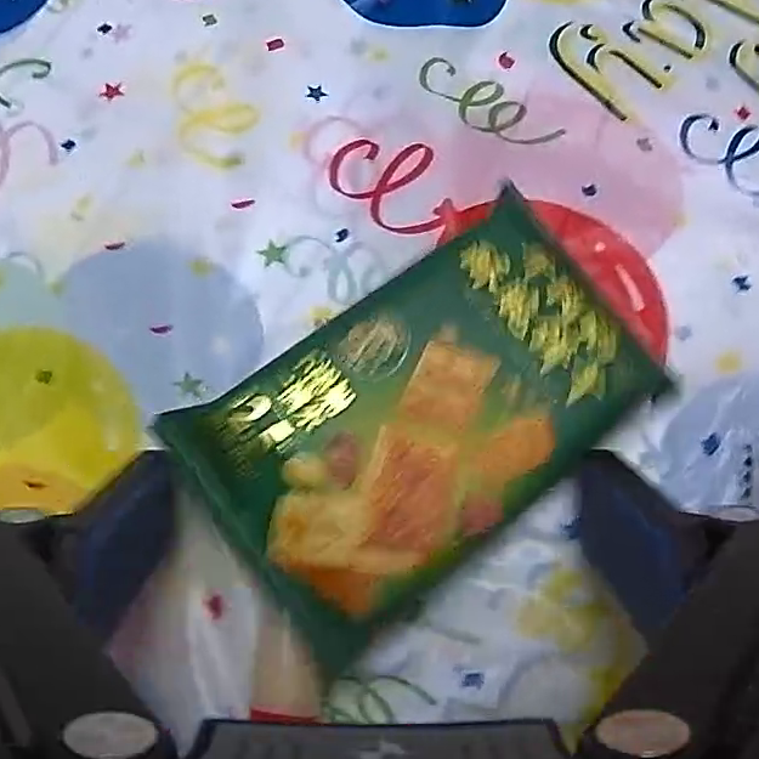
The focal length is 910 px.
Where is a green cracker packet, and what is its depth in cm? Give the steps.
Position in the image: (384, 447)
Endpoints: (239, 551), (598, 293)
Size in pixels = sqrt((598 - 239)^2 + (551 - 293)^2) = 442 px
Actual size ≈ 8.0 cm
Depth = focal length * actual size / size in pixels = 910 * 8.0 / 442 = 16.5 cm
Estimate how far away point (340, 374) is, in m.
0.157
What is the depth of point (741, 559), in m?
0.092
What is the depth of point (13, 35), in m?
0.223
